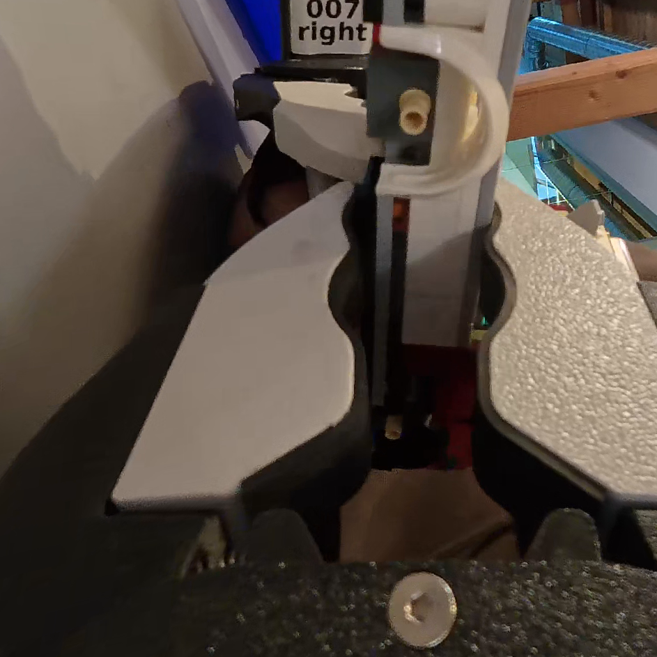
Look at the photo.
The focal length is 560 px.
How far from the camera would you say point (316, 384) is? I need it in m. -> Somewhere near 0.080 m.
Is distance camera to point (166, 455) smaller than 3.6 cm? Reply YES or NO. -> NO.
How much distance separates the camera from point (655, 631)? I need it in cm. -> 4.9 cm.
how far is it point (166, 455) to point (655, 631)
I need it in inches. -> My estimate is 2.1 in.
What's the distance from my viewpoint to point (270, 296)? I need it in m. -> Roughly 0.095 m from the viewpoint.
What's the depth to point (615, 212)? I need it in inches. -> I'd say 166.5 in.
